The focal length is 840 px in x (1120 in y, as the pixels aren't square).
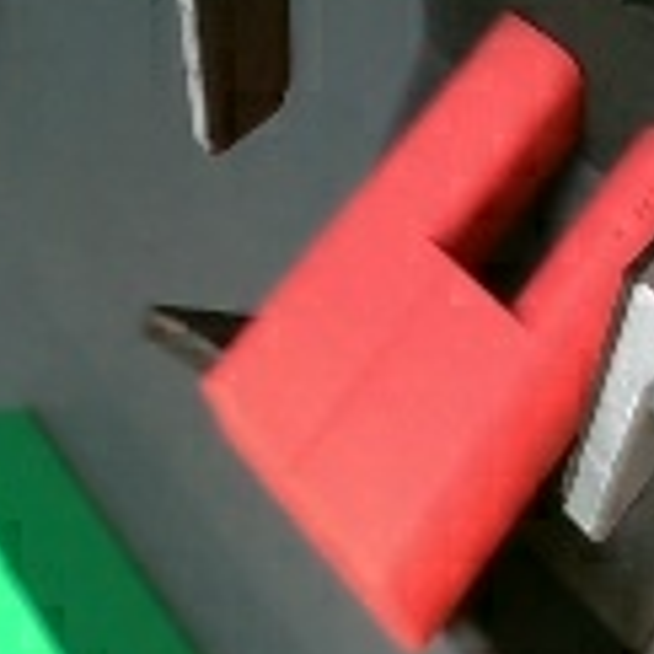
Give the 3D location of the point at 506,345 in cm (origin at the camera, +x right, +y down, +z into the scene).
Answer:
(3.7, 0.3, 17.1)

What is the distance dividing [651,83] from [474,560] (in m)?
0.089

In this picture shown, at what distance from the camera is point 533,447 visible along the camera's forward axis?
16.7 centimetres

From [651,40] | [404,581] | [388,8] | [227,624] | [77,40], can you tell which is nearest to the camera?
[404,581]

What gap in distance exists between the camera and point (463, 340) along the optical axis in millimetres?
174

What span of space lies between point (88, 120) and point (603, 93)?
0.680 feet

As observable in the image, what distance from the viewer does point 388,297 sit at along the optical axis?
181 mm

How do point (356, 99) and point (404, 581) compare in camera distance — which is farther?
point (356, 99)

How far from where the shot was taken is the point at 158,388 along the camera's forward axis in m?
0.309

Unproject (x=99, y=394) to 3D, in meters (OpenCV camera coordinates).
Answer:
(-0.088, 0.020, 0.327)

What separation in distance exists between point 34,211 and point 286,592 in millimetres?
166

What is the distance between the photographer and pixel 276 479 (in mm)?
178

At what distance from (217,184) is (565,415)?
0.527ft

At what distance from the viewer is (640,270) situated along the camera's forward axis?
110 mm

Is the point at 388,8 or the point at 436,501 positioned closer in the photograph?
the point at 436,501

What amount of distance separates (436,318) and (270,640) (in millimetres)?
134

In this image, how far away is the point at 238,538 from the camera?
0.285m

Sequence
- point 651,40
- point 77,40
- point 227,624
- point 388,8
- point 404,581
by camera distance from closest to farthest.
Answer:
point 404,581, point 651,40, point 388,8, point 227,624, point 77,40

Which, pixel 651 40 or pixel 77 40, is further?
pixel 77 40

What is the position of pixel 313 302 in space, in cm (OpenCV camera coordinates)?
(-0.3, -0.4, 18.3)

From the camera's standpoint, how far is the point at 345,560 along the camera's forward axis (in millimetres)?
161

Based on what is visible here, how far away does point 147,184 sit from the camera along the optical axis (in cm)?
31.4

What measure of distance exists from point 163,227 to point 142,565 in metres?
0.094
